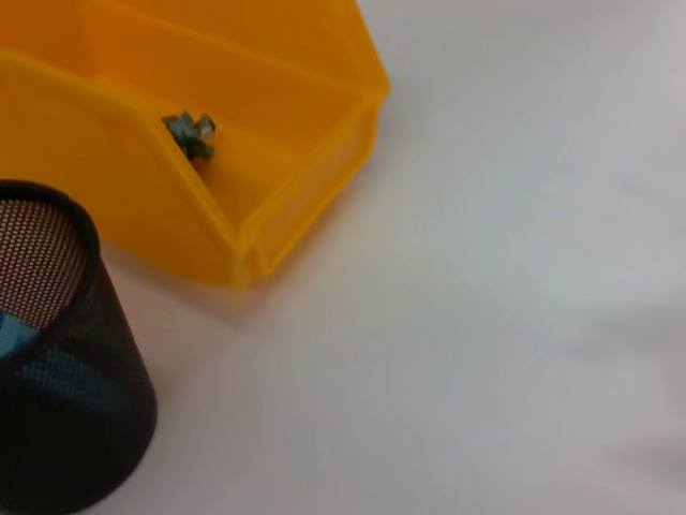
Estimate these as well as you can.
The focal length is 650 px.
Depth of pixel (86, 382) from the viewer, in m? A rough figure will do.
0.22 meters
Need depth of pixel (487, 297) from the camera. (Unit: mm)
327 millimeters
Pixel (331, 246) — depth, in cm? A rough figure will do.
35 centimeters
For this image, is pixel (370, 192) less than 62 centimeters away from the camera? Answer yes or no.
yes
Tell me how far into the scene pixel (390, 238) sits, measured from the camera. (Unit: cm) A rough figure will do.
35 centimeters
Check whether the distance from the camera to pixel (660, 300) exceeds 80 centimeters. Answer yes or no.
no
